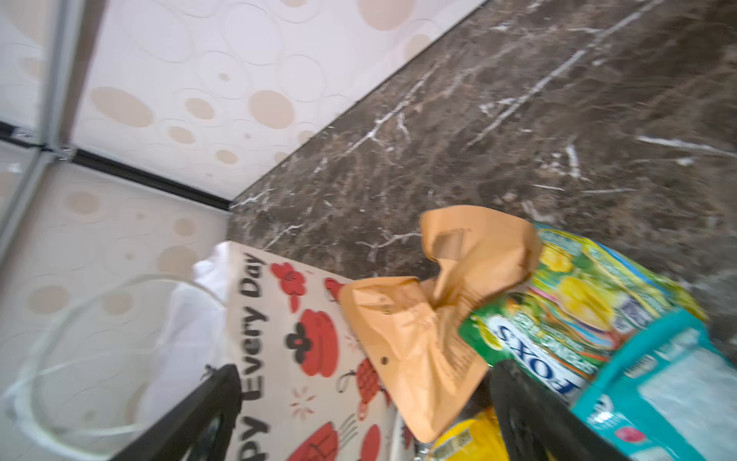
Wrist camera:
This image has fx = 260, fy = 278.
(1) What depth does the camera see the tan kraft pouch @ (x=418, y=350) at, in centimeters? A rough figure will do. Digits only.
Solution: 26
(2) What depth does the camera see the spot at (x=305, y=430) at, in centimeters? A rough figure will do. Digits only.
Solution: 19
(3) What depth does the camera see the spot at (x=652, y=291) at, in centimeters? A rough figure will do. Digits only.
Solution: 21
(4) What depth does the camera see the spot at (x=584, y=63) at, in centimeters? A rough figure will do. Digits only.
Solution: 31
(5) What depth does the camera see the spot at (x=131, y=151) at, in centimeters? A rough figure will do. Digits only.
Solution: 68
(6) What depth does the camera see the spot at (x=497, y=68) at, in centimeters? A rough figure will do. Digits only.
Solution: 38
